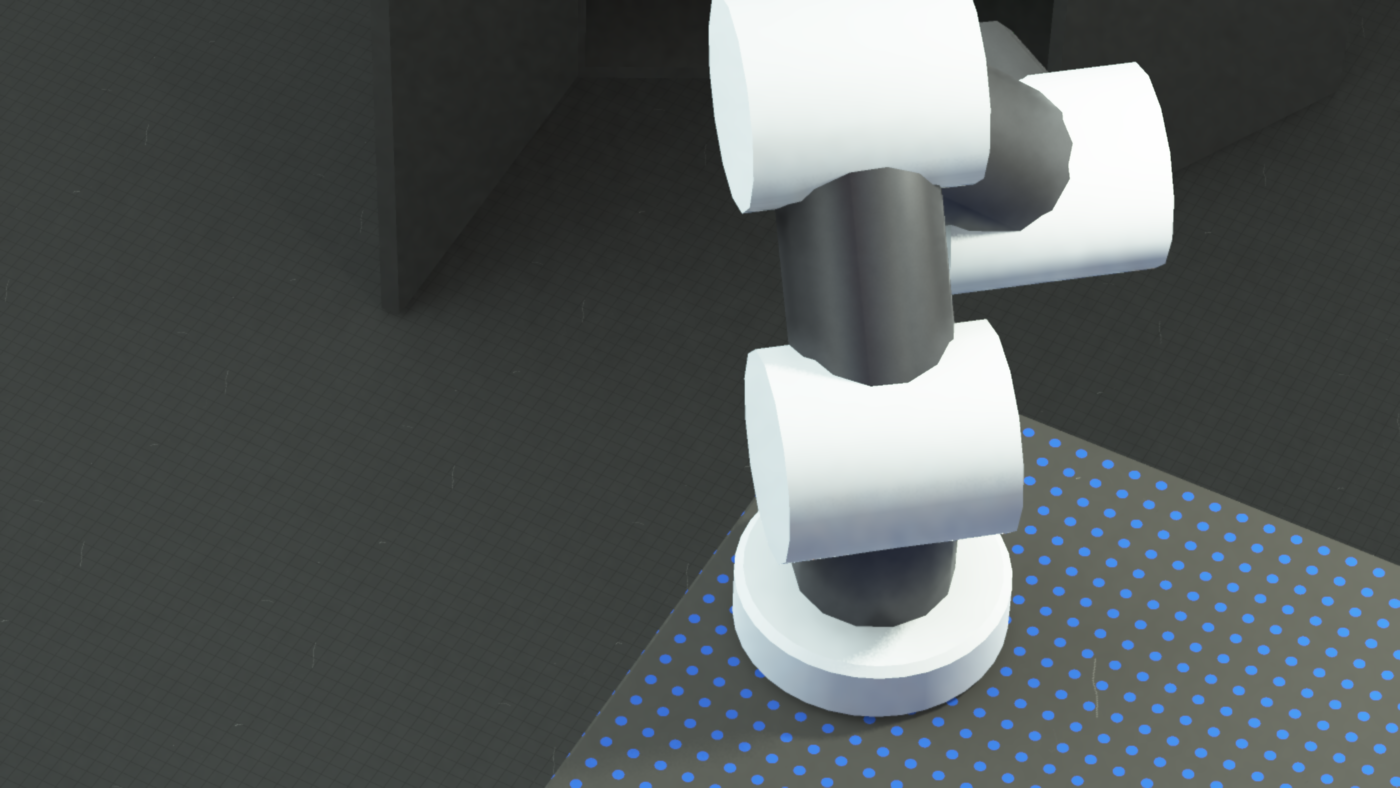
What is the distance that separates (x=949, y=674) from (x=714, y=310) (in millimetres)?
1223

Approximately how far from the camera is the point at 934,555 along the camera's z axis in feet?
7.323

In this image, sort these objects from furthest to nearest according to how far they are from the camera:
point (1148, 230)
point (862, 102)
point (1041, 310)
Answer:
point (1041, 310) > point (1148, 230) > point (862, 102)

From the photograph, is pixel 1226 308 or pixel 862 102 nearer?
pixel 862 102

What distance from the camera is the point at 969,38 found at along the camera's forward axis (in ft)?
7.058

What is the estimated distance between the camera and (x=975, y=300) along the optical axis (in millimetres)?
3468

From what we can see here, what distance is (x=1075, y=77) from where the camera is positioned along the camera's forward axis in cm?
230.9

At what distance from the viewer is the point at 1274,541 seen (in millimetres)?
2341

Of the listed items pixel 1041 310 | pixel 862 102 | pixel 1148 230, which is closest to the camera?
pixel 862 102

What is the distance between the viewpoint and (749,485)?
131.64 inches

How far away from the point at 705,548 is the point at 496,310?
0.861 feet

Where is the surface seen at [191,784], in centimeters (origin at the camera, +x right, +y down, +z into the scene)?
(-32.4, 24.9, 315.8)

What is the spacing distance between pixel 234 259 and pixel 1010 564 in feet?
4.246

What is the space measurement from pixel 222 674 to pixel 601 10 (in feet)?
2.216

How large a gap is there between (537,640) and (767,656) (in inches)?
39.16

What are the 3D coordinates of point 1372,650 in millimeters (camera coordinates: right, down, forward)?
(312, 119, 2296)

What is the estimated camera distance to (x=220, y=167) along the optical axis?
354.3 cm

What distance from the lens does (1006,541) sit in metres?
2.338

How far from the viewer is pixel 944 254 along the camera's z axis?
86.22 inches

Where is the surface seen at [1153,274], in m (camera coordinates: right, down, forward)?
(0.319, -0.084, 3.489)

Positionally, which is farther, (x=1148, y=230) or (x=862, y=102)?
(x=1148, y=230)

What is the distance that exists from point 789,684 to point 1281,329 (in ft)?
4.134
